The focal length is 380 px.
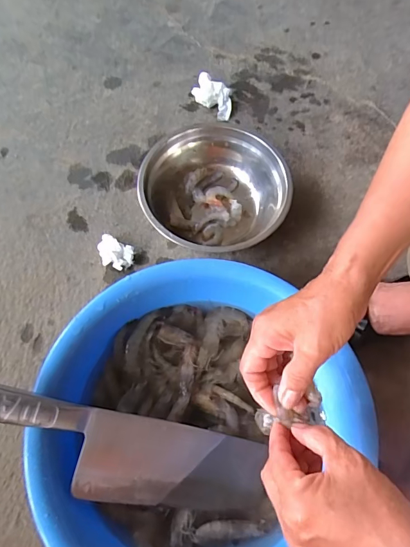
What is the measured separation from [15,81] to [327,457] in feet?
2.51

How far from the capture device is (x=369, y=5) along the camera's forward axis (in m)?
0.79

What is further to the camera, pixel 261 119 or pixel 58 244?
pixel 261 119

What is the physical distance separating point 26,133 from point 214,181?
1.094ft

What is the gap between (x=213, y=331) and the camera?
0.46 m

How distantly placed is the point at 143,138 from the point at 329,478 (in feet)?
1.87

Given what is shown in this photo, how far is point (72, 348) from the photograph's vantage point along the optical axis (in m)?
0.40

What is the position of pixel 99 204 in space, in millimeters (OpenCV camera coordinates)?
(-164, -108, 593)

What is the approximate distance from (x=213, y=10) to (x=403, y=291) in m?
0.65

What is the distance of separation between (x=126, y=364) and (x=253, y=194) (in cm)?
31.2

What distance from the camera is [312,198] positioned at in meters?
0.61

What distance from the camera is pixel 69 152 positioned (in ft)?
2.07

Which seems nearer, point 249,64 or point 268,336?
point 268,336

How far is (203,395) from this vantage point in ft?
1.45

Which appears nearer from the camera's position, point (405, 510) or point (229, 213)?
point (405, 510)

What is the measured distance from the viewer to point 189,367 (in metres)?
0.45

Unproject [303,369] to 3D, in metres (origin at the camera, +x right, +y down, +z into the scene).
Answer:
(0.076, 0.074, 0.295)

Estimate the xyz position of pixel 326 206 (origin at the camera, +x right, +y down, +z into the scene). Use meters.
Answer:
(0.193, -0.105, 0.603)

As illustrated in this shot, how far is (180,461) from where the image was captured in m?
0.40

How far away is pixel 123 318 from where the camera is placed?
1.434 feet

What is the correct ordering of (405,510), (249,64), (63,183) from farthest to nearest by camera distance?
1. (249,64)
2. (63,183)
3. (405,510)

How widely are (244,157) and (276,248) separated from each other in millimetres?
145

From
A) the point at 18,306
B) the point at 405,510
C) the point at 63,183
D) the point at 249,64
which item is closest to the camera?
the point at 405,510
